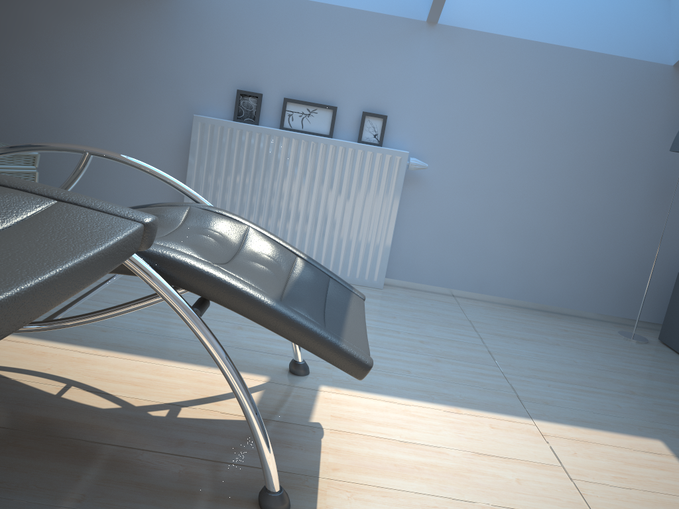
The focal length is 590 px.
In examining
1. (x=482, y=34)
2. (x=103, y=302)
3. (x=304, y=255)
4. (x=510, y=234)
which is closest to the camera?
(x=304, y=255)

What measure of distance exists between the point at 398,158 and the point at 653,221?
1.56 m

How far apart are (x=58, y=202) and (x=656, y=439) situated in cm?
207

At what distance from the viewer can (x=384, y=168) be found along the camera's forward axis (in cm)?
326

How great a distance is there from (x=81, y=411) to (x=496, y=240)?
8.29ft

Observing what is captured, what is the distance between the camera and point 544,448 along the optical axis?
186cm

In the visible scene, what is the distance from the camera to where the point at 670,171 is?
337cm

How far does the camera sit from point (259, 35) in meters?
3.24

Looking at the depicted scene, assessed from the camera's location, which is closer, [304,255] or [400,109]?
[304,255]

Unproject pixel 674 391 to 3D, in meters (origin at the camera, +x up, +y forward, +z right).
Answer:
(-0.60, 2.57, 1.46)

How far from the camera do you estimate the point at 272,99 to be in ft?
10.9

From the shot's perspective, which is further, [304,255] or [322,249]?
[322,249]

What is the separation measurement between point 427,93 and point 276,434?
2.26 m

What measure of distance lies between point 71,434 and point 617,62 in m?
3.21

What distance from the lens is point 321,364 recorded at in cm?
221

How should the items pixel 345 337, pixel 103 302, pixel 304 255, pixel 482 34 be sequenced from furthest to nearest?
pixel 482 34 > pixel 103 302 > pixel 304 255 > pixel 345 337

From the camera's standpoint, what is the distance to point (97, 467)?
1389 mm

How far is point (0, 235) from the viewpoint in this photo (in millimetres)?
703

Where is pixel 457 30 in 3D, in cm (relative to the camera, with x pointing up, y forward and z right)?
(123, 322, 65)

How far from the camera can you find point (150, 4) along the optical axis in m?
3.21

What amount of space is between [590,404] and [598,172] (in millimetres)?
1617

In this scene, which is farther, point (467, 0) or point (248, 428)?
point (467, 0)

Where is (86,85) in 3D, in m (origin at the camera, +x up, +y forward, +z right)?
(0.95, 3.30, -1.42)
